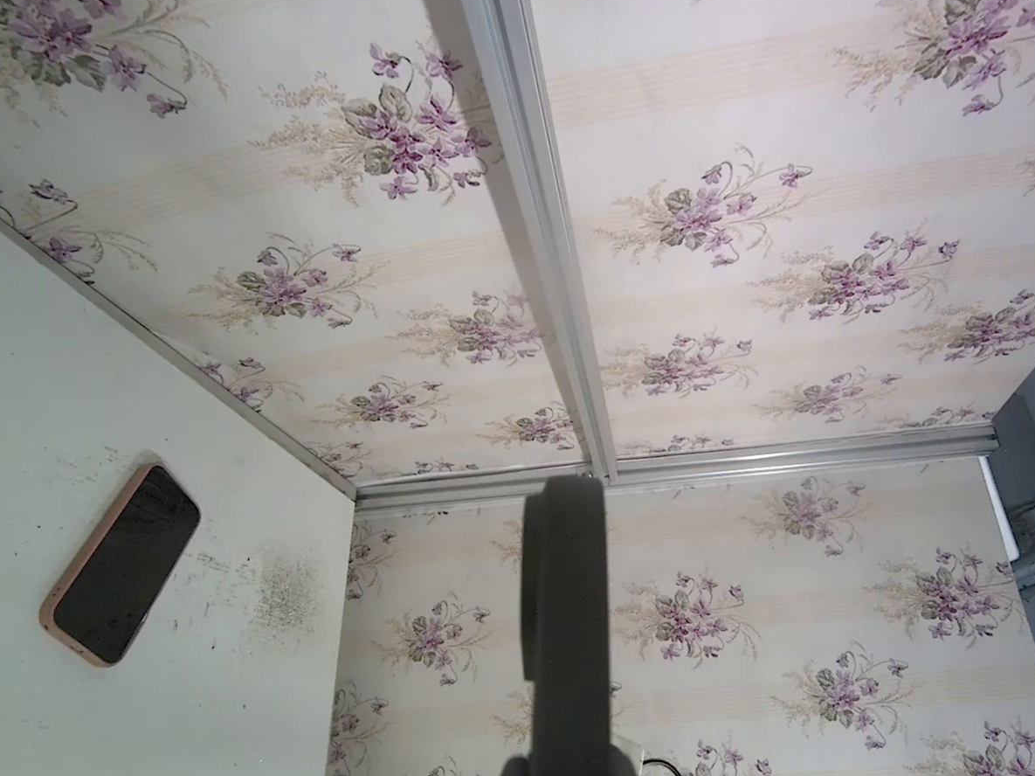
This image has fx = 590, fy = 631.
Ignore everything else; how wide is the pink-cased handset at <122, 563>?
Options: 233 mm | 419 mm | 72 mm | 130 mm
72 mm
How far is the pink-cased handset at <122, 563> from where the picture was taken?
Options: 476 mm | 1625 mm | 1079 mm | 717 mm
476 mm
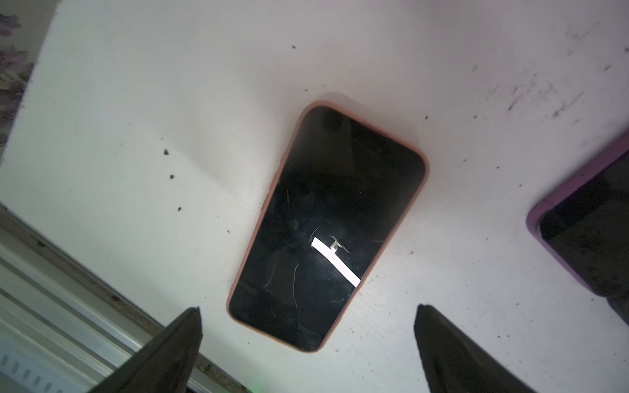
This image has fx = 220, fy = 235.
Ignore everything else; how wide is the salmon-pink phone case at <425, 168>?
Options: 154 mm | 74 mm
74 mm
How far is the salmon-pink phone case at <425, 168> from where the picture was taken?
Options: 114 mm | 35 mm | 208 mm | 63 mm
114 mm
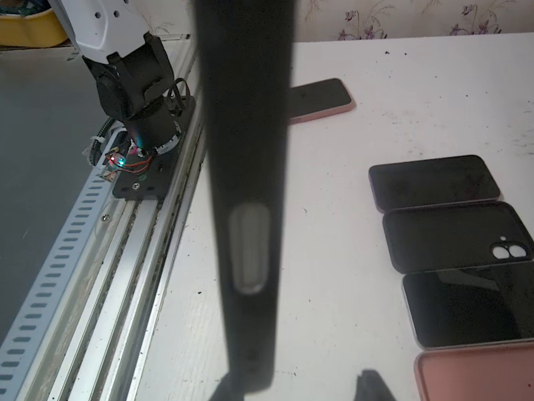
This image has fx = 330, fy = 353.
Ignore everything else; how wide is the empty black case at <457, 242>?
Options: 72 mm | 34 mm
72 mm
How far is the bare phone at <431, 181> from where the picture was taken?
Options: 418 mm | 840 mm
418 mm
